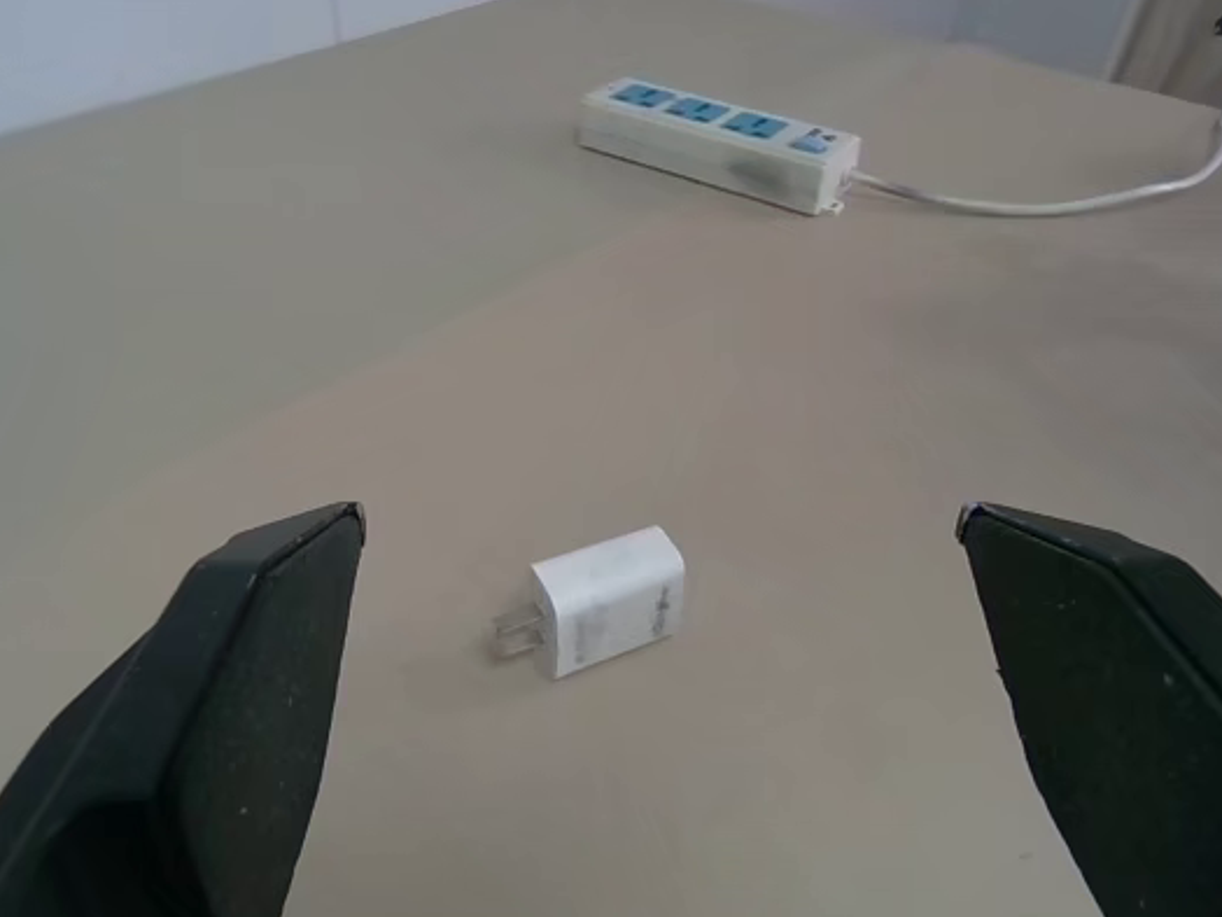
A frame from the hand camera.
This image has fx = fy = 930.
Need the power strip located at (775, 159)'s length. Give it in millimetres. 179 mm
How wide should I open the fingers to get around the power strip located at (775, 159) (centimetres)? 5.3 cm
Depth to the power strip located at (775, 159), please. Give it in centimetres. 54.2 cm
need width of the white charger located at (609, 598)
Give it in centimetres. 3.6 cm
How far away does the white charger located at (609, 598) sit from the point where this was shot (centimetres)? 27.7 cm
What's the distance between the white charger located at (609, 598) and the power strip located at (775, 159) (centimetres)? 36.1 cm
